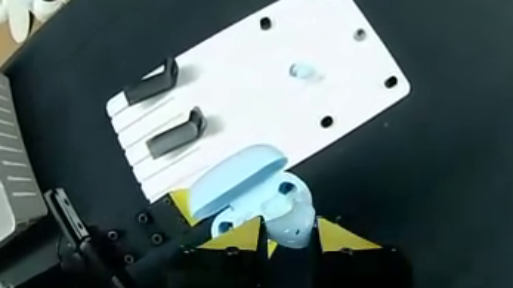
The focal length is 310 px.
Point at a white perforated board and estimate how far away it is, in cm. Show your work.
Position in the image: (235, 77)
Edge pixels: (218, 35), (292, 164)
Size in the image = sqrt((292 - 218)**2 + (164 - 35)**2) = 149 px
Actual size ~ 15.6 cm
Distance = focal length * actual size / size in the image = 310 * 15.6 / 149 = 32.5 cm
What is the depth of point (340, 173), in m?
0.308
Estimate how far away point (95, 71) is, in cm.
32.2
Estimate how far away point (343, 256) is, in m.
0.085
